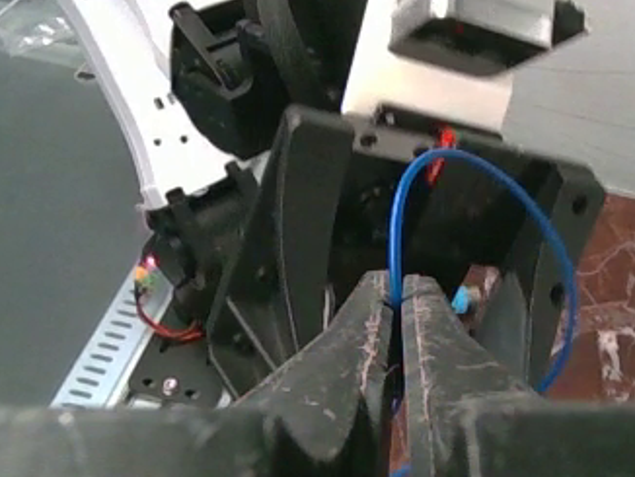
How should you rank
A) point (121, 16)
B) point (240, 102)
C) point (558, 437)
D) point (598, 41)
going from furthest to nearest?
1. point (598, 41)
2. point (121, 16)
3. point (240, 102)
4. point (558, 437)

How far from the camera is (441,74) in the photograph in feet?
0.835

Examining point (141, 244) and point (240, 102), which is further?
point (141, 244)

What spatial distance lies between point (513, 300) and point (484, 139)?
6.2 cm

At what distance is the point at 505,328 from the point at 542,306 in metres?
0.020

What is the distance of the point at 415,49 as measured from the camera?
242mm

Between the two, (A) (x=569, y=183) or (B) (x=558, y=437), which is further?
(A) (x=569, y=183)

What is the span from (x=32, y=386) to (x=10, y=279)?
0.114 m

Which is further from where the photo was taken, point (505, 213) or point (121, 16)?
point (121, 16)

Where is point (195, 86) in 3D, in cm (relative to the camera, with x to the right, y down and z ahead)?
(-6.1, -7.8, 39.4)

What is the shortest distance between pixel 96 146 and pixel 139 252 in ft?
0.509

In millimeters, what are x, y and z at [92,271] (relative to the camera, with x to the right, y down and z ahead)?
(-195, 28, 697)

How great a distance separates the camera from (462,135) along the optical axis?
10.18 inches

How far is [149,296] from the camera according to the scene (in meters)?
0.667

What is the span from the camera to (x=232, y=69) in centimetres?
37.2

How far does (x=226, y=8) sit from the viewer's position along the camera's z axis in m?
0.409

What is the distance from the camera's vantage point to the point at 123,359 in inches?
25.12

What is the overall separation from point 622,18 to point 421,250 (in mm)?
516

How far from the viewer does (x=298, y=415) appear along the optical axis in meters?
0.080

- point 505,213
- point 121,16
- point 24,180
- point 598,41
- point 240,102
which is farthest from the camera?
point 24,180

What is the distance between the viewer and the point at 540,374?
0.878 feet

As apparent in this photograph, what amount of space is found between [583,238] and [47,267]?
547mm

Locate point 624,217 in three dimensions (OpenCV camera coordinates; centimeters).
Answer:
(31.4, -2.1, 75.3)
